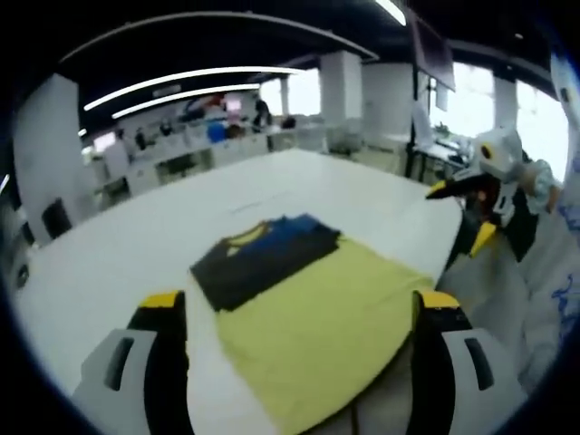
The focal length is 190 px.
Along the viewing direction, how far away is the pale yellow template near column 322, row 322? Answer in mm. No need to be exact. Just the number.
271

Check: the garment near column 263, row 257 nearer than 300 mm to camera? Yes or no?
no

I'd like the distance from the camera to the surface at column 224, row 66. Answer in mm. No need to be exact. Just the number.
3865

